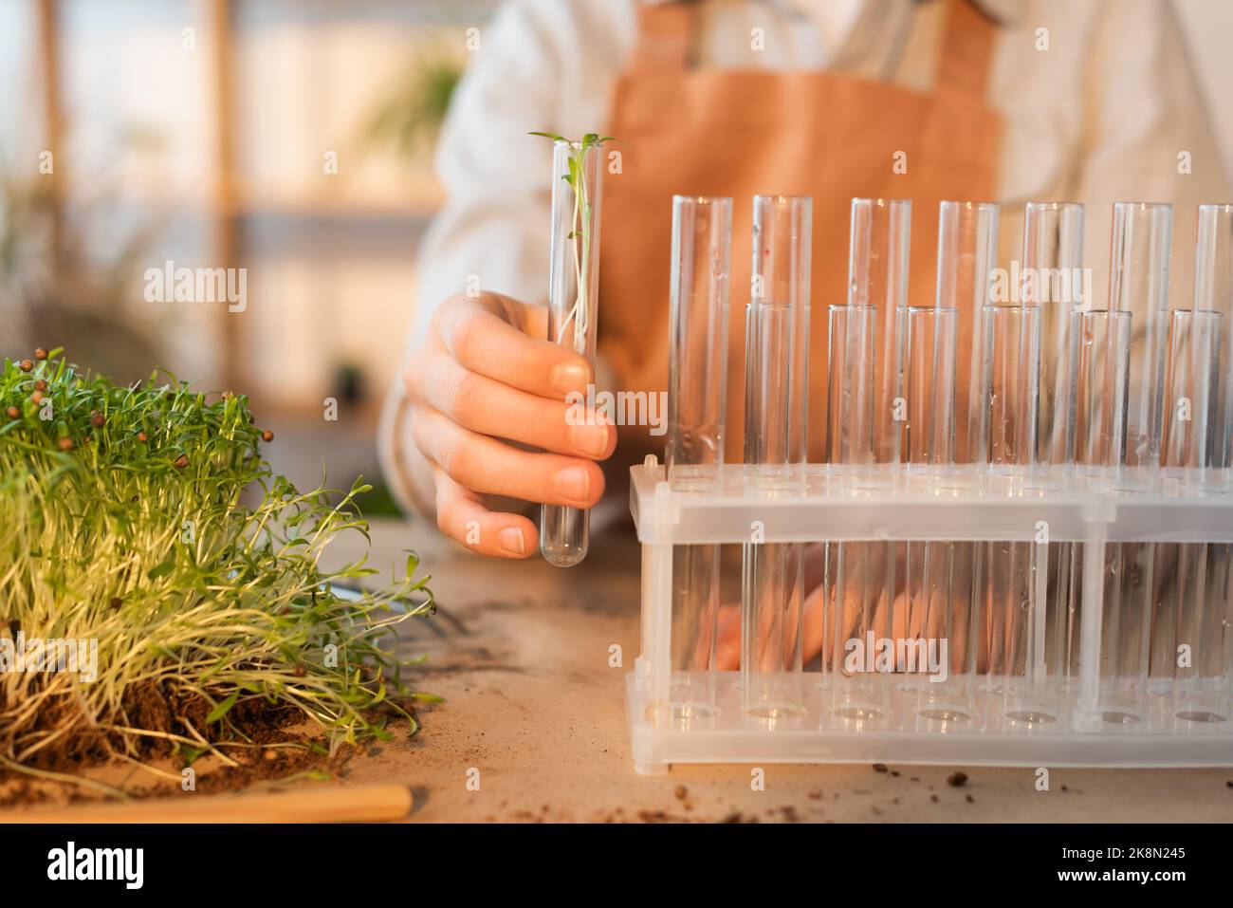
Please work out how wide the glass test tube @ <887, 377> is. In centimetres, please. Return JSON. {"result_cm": 1.4}
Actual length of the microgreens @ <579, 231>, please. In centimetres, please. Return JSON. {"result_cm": 6.3}
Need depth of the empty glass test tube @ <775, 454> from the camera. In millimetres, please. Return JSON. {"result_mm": 513}
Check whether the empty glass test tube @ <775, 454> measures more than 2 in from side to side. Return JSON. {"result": false}
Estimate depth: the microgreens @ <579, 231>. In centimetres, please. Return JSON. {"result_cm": 51.2}
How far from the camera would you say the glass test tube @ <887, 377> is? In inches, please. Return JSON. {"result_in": 20.0}
